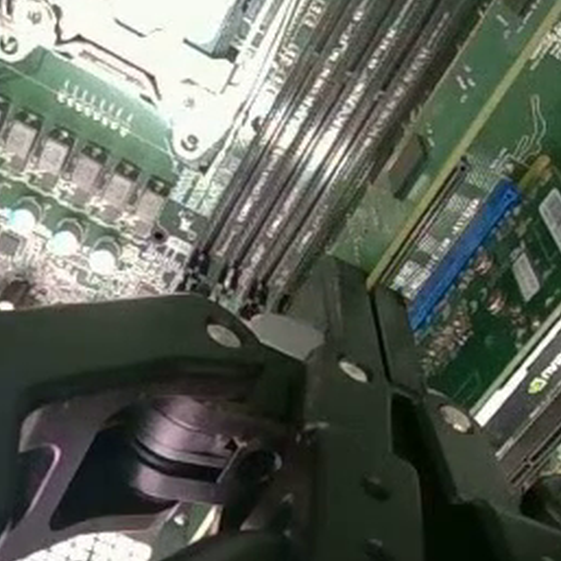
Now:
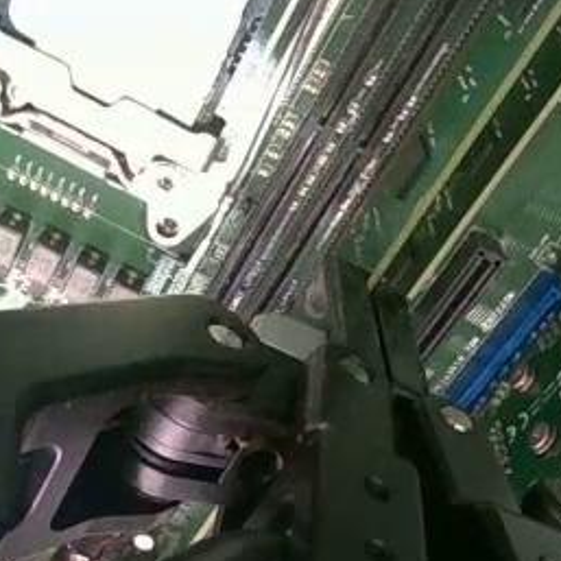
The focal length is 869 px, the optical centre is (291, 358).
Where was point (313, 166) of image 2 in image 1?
[310, 89]
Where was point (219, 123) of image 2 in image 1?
[233, 52]
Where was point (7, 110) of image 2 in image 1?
[60, 40]
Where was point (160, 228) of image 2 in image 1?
[184, 143]
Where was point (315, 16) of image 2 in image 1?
out of view
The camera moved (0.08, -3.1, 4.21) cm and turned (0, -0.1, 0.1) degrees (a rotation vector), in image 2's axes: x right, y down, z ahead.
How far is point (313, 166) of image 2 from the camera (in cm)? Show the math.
Match in image 1: (310, 89)
Lens distortion: small
With the camera's turn undone = (310, 89) rotated by (0, 0.1, -0.1) degrees = (311, 89)
Parallax in y = 89 - 166 = -77 px
Pixels from centre = 89 - 358 = -269 px
Depth = (focal length * move down - pixels from centre * move ahead) / parallax = (869 * (-3.1) - (-269) * 4.21) / (-77) = (-2693.9 - (-1132.49)) / (-77) = -1561.41 / (-77) = 20.3 cm
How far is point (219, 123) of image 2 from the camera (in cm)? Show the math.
Match in image 1: (233, 52)
Lens distortion: small
With the camera's turn undone = (233, 52) rotated by (0, 0.1, -0.1) degrees = (234, 52)
Parallax in y = 52 - 123 = -71 px
Pixels from centre = 52 - 358 = -306 px
Depth = (focal length * move down - pixels from centre * move ahead) / parallax = (869 * (-3.1) - (-306) * 4.21) / (-71) = (-2693.9 - (-1288.26)) / (-71) = -1405.64 / (-71) = 19.8 cm
